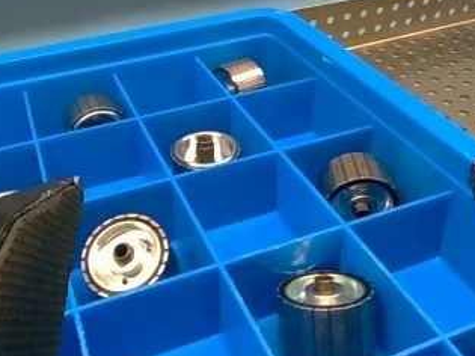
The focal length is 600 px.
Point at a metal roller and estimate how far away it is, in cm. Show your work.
Pixel: (327, 306)
Opposite edges: (279, 318), (376, 318)
Size in the image = 376 - 279 = 97 px
True size ≈ 3.2 cm
Depth = focal length · true size / size in the image = 600 · 3.2 / 97 = 19.8 cm
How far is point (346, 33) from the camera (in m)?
0.450
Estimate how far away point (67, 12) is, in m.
0.539
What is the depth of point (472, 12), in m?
0.491
